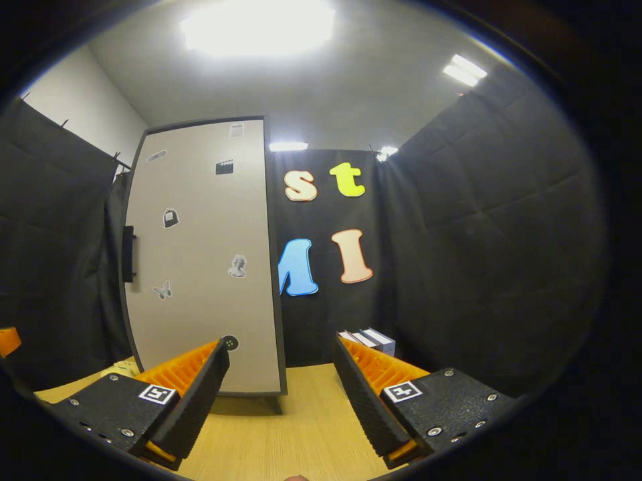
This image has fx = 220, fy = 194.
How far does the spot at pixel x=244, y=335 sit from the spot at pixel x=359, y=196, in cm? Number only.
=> 104.2
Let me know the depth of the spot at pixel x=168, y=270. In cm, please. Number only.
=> 37.9
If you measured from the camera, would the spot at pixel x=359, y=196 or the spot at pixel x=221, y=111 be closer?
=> spot at pixel x=359, y=196
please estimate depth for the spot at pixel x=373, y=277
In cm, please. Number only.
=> 105.6
